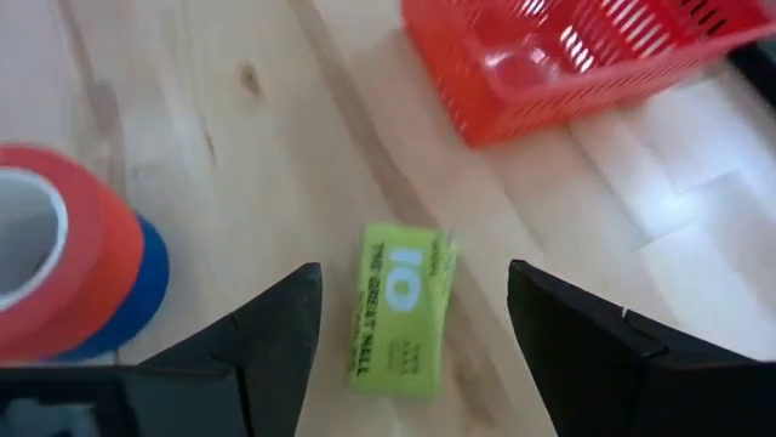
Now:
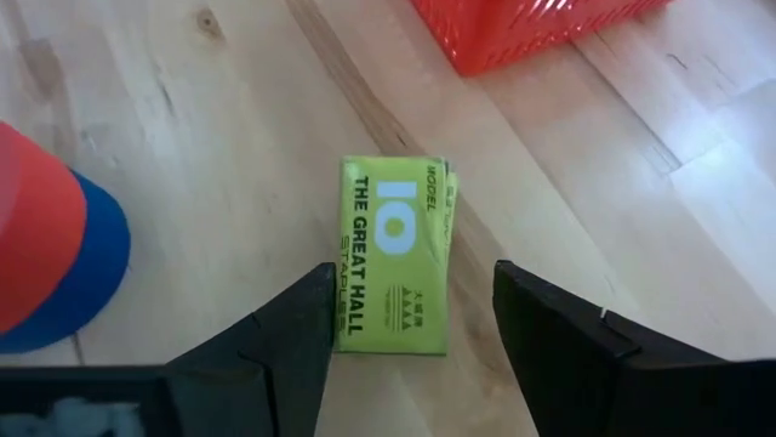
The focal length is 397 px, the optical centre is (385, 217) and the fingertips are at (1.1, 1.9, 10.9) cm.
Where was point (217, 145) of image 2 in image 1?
[251, 191]
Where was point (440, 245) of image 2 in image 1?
[438, 306]
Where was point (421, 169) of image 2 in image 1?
[427, 241]
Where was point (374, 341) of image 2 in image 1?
[376, 382]
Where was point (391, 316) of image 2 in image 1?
[393, 362]
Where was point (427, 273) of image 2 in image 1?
[425, 329]
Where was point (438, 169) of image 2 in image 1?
[441, 242]
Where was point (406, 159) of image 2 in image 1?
[416, 230]
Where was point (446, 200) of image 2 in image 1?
[446, 266]
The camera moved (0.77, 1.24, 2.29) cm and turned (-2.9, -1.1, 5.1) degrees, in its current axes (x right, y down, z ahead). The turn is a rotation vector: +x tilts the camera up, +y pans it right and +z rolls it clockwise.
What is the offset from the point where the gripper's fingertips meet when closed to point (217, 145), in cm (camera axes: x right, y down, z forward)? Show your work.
Match in image 1: (251, 191)
Lens distortion: small
Corrected for the turn = (251, 191) rotated by (2.9, 1.1, -5.1) degrees = (256, 183)
Parallax in x = 256 - 217 = 39 px
Pixels from centre = 256 - 385 = -129 px
Depth = (focal length * move right - pixels from centre * move ahead) / parallax = (397 * 0.77 - (-129) * 2.29) / 39 = (305.69 - (-295.41)) / 39 = 601.1 / 39 = 15.4 cm
Right of the camera = (x - centre x) * depth / focal length = (217 - 385) * 15.4 / 397 = -6.5 cm
Down from the camera = (y - centre y) * depth / focal length = (145 - 217) * 15.4 / 397 = -2.8 cm
Offset = (right, down, depth) - fingertips = (-6.5, -2.8, 15.4) - (1.1, 1.9, 10.9) = (-7.6, -4.7, 4.5) cm
Would the fingertips close on that exact spot? no
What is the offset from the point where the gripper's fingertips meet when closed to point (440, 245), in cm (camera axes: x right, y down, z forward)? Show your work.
Match in image 1: (438, 306)
Lens distortion: small
Corrected for the turn = (438, 306) rotated by (2.9, 1.1, -5.1) degrees = (452, 280)
Parallax in y = 280 - 245 = 35 px
Pixels from centre = 280 - 217 = 63 px
Depth = (focal length * move down - pixels from centre * move ahead) / parallax = (397 * 1.24 - 63 * 2.29) / 35 = (492.28 - 144.27) / 35 = 348.01 / 35 = 9.9 cm
Right of the camera = (x - centre x) * depth / focal length = (440 - 385) * 9.9 / 397 = 1.4 cm
Down from the camera = (y - centre y) * depth / focal length = (245 - 217) * 9.9 / 397 = 0.7 cm
Offset = (right, down, depth) - fingertips = (1.4, 0.7, 9.9) - (1.1, 1.9, 10.9) = (0.3, -1.2, -1.0) cm
Would the fingertips close on that exact spot? maybe
